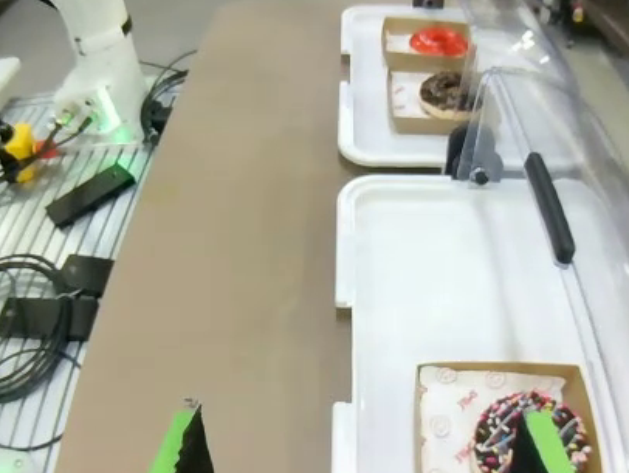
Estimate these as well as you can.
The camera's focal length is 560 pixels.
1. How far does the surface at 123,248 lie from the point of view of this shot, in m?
0.602 meters.
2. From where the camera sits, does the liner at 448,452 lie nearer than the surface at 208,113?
Yes.
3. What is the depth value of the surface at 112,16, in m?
0.895 meters.
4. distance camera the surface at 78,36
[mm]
887 millimeters.
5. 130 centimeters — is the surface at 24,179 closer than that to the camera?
Yes.
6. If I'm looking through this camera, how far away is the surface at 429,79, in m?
0.769 meters.
